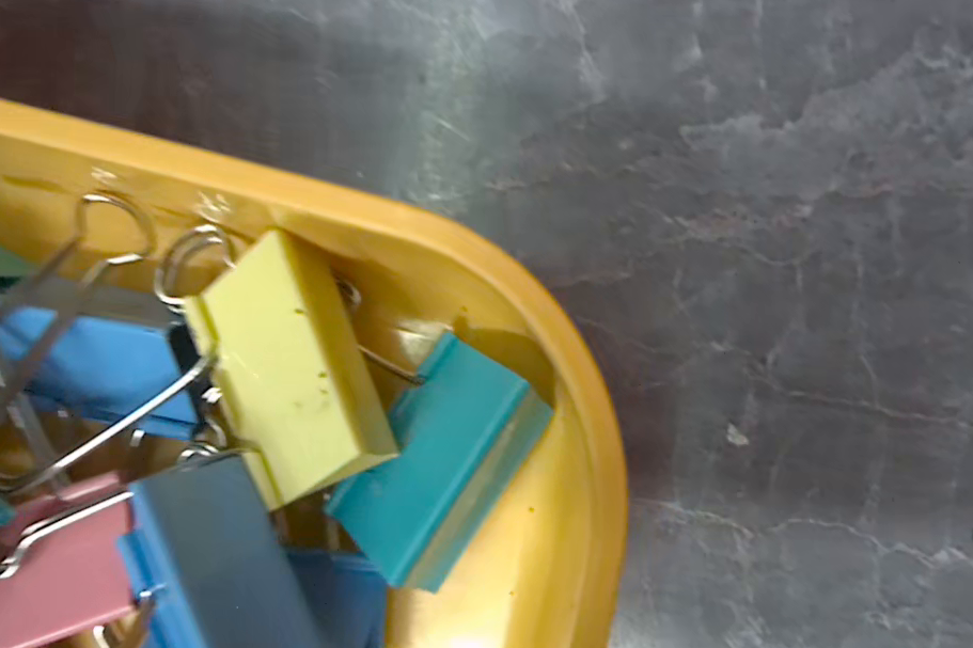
The real-world width of the blue clip near (471, 421) is close to 1.0 inches.
The object referred to as the blue clip near (471, 421) is roughly 1.9 inches long.
